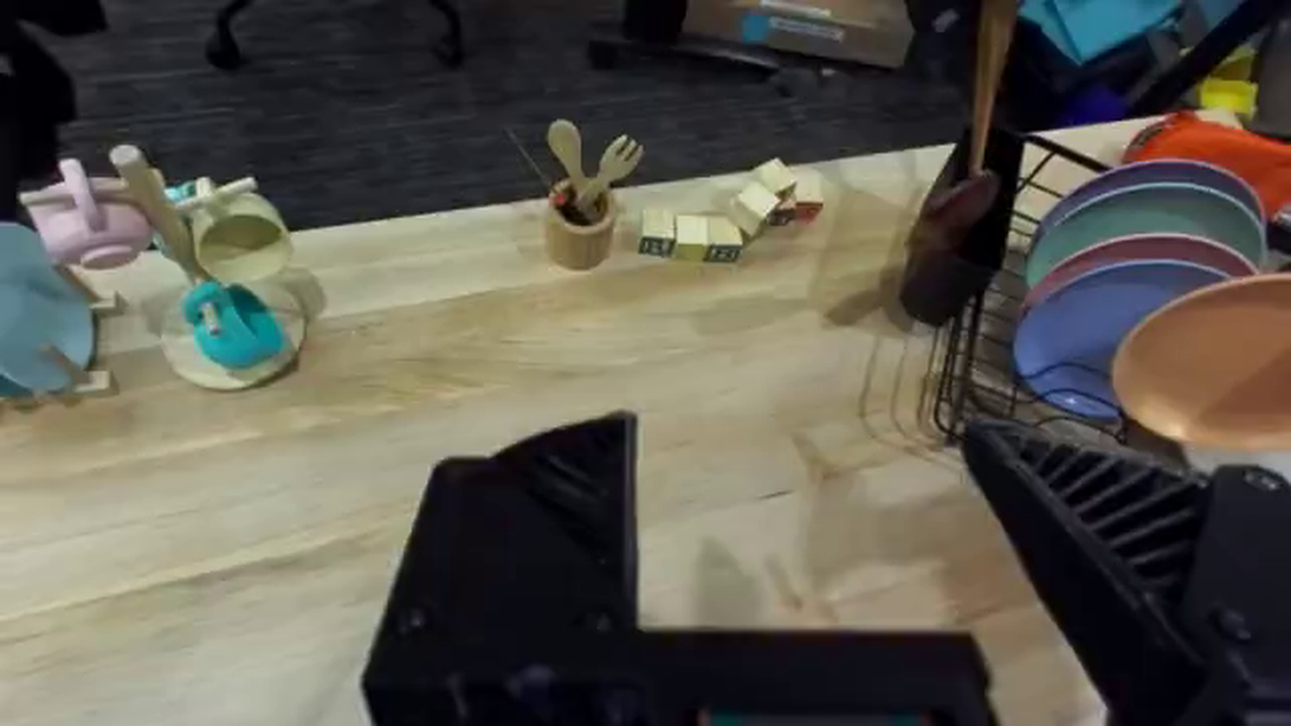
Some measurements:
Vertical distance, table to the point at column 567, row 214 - 4.4 centimetres
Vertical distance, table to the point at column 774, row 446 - 0.0 centimetres
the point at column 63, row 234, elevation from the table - 17.5 centimetres
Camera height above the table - 56.8 centimetres
